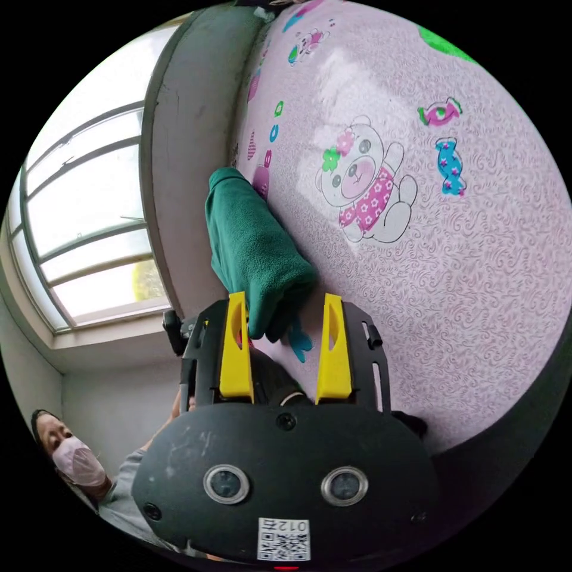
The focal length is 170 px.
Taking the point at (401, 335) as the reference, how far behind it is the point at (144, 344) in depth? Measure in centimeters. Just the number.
107.0
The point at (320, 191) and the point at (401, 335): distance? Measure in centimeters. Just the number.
18.8
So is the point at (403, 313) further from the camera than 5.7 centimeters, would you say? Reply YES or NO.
YES.
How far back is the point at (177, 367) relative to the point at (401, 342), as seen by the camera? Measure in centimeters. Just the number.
142.5
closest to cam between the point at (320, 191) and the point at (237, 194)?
point at (320, 191)
